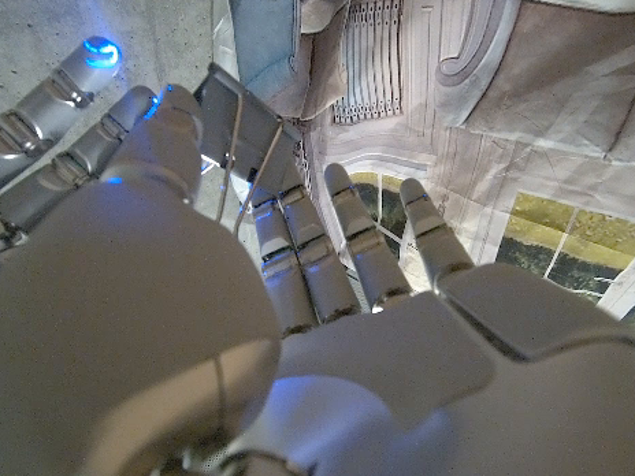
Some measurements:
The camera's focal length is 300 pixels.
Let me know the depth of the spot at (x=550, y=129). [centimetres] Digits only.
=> 42.2
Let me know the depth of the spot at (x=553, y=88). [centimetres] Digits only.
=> 41.3
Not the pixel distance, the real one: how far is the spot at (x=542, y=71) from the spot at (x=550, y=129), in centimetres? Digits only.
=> 7.3
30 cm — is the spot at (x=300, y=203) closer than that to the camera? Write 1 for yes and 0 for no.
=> 1
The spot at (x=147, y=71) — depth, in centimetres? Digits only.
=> 62.1
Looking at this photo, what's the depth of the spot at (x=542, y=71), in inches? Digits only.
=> 16.6
